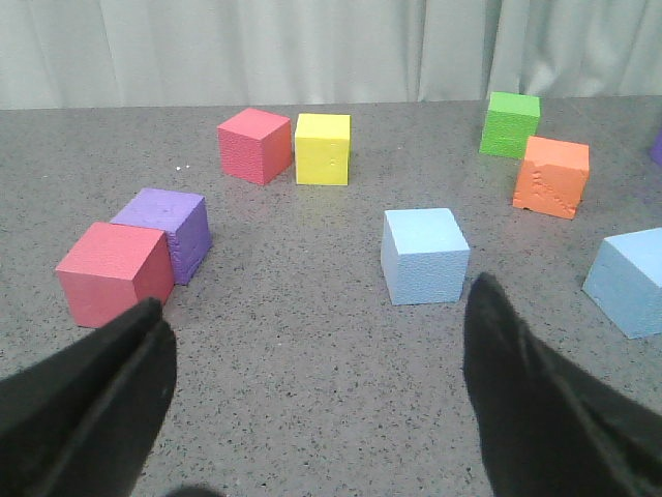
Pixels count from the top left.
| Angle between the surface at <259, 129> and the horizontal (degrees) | 2 |
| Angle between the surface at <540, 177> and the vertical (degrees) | 2 |
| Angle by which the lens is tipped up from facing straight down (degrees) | 51 |
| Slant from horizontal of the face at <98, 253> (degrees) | 2 |
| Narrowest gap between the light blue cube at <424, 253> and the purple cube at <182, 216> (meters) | 0.160 |
